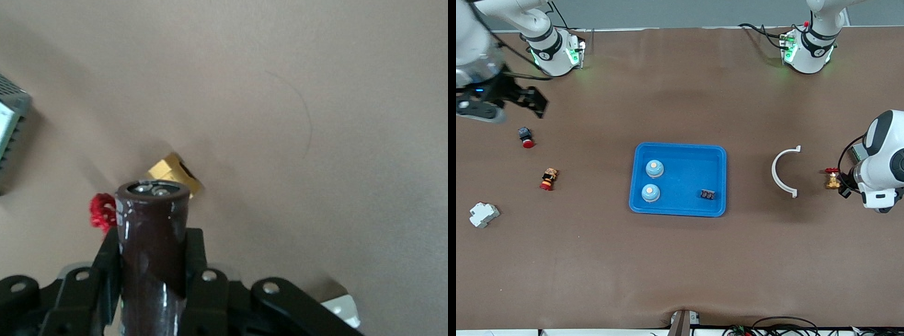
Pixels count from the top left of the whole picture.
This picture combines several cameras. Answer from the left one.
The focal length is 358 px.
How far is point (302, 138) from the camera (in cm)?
24.4
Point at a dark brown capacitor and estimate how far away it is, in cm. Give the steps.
Pixel: (152, 242)
Edges: (121, 261), (185, 261)
Span in pixels = 185 - 121 = 64 px
True span ≈ 2.4 cm
Distance = focal length * true span / span in pixels = 358 * 2.4 / 64 = 13.4 cm
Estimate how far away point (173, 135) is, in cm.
26.7
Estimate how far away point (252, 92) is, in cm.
24.7
